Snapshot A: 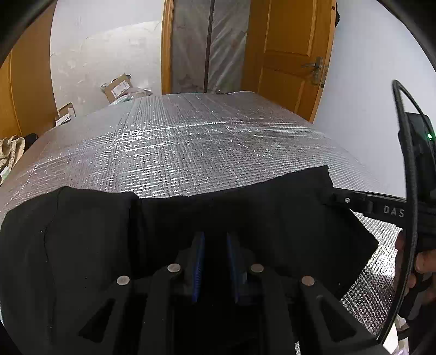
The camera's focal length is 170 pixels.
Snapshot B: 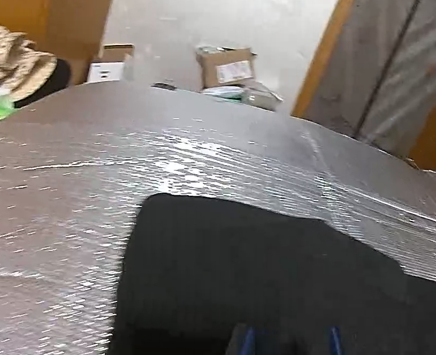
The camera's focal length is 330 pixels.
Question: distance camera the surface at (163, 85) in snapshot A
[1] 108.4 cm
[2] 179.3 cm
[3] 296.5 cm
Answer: 1

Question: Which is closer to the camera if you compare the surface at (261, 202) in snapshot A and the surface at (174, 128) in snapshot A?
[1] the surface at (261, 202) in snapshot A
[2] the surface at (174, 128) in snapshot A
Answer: 1

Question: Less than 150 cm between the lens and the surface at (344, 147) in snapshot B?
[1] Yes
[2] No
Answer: 1

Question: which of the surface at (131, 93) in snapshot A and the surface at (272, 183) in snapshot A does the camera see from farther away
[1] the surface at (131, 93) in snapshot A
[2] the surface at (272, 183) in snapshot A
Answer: 1

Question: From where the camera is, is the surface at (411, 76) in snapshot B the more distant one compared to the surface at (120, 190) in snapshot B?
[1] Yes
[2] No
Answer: 1

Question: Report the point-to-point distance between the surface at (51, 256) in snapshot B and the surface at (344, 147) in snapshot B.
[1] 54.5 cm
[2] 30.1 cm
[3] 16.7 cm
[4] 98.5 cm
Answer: 1

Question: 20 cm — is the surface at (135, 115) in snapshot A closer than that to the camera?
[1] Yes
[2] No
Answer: 2

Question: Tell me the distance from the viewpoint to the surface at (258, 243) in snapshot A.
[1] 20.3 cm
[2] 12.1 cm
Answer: 2

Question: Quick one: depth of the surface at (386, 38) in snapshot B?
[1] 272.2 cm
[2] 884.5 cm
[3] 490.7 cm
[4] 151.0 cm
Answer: 4

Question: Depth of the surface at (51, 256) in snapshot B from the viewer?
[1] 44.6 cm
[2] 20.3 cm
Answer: 2

